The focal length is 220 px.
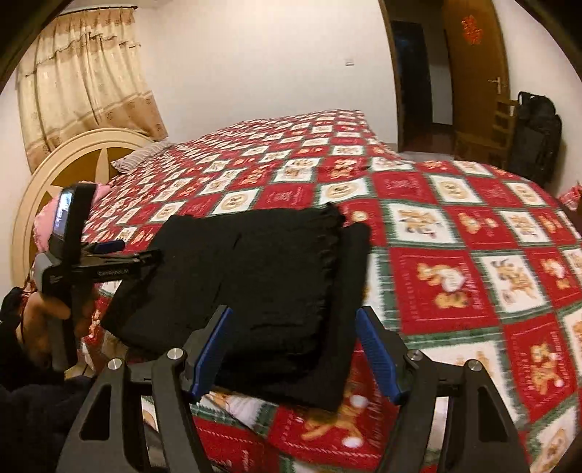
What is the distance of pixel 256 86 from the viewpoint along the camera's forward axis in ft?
5.902

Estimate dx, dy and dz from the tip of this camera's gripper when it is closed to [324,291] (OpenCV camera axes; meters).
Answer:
(0.021, -0.008, 0.027)

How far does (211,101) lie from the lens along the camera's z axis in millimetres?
1880

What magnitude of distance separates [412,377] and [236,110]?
2.502 metres

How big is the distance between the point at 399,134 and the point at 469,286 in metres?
2.492

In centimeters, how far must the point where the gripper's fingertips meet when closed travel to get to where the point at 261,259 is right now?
7.7

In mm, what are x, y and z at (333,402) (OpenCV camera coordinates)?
(25, 92, 112)

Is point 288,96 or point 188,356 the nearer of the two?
point 188,356

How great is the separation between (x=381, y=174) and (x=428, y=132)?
3783 millimetres

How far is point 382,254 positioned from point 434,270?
0.053 meters

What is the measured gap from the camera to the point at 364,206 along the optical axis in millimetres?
270

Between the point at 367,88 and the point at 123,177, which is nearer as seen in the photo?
the point at 123,177

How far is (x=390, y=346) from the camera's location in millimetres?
77

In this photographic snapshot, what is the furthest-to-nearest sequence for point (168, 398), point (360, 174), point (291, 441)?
point (360, 174) > point (291, 441) > point (168, 398)

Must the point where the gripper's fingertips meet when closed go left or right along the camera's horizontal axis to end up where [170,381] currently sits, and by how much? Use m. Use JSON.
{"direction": "left", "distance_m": 0.041}

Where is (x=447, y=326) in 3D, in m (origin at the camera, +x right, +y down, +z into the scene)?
(0.116, 0.057, 0.132)

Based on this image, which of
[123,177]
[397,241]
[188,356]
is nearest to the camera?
[188,356]

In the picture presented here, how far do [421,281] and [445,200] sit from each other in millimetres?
177

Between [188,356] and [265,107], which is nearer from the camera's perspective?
[188,356]

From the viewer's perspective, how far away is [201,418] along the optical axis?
138 millimetres

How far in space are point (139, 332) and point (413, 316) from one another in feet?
0.802

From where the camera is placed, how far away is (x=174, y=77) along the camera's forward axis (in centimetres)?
163.3

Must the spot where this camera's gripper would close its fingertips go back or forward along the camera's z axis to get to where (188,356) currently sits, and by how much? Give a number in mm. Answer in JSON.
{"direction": "back", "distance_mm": 59}

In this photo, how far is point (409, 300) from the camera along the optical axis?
0.159 meters

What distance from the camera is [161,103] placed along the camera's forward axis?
1.793 meters

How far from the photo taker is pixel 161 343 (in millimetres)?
156

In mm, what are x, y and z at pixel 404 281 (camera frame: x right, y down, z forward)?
(95, 26, 174)
